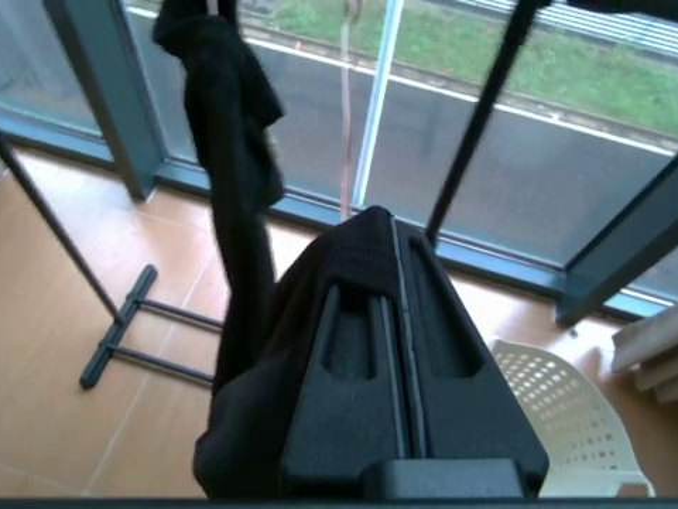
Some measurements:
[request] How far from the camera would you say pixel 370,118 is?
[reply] Roughly 1.33 m.
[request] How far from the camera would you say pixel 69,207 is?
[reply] Roughly 1.68 m.
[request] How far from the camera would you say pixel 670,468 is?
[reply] Roughly 1.31 m.
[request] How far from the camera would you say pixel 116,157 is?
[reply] Roughly 1.57 m.
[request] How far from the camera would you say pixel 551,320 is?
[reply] Roughly 1.56 m.
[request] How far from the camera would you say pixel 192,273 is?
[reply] Roughly 1.59 m.
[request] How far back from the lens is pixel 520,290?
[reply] About 1.61 m from the camera.
